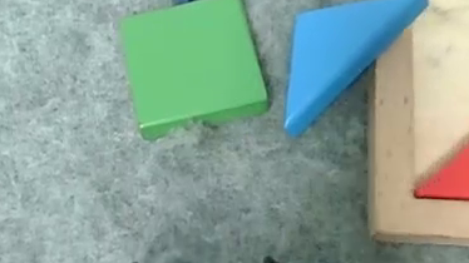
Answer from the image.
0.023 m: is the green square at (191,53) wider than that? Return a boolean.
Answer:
true
